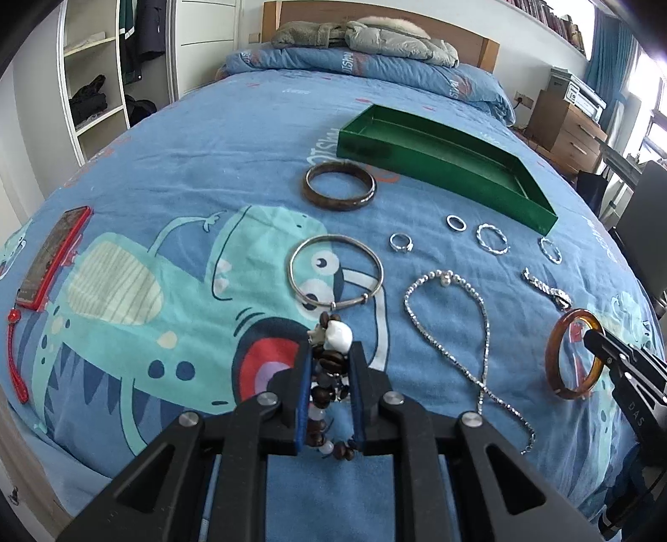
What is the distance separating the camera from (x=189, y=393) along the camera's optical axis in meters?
0.13

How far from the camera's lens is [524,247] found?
232 millimetres

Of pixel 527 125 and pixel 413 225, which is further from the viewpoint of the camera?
pixel 527 125

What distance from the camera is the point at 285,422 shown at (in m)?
0.07

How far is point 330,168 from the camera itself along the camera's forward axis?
10.65 inches

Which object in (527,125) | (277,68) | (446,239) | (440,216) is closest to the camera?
(446,239)

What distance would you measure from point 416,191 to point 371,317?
0.543 ft

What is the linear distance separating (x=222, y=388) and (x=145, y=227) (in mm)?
178

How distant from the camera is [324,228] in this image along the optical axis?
0.714 ft

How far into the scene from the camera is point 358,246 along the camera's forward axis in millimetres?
209

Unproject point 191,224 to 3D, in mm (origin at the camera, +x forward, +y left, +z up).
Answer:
(208, 129, 44)

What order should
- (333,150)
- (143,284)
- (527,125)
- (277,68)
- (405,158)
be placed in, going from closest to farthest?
1. (143,284)
2. (405,158)
3. (333,150)
4. (277,68)
5. (527,125)

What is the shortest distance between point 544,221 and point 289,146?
0.35 meters

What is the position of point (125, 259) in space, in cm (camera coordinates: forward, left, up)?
(17.9, 18.8, 1.3)

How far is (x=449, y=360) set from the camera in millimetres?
154

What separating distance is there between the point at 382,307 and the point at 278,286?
7.4cm

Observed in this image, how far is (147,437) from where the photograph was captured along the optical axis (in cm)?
10.2

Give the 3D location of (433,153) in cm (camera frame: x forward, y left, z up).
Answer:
(35.4, -15.6, 18.4)

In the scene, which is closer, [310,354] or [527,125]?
[310,354]

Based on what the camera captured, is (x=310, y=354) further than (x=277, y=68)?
No

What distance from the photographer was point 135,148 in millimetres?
335

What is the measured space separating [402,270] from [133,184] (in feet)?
1.12

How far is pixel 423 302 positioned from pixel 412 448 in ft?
0.46
